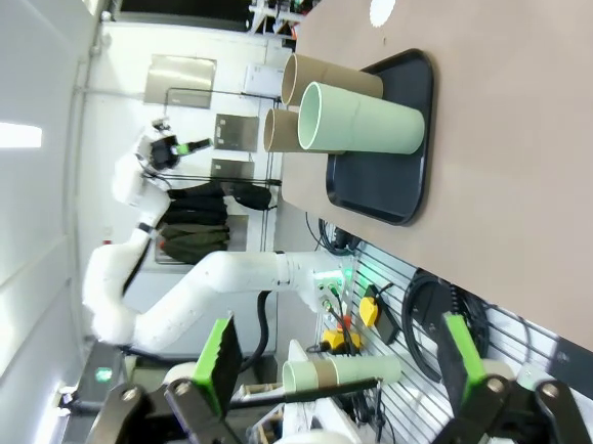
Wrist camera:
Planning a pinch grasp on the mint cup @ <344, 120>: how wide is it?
0.072m
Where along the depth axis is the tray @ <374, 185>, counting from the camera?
0.624m
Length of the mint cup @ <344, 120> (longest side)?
0.174m
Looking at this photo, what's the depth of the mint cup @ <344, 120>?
0.438m
